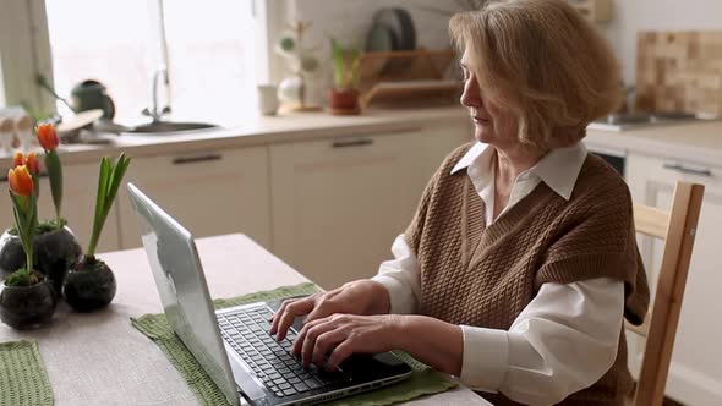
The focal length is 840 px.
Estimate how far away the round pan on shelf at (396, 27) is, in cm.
347.9
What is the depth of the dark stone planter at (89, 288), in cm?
142.6
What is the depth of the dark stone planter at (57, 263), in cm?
144.4
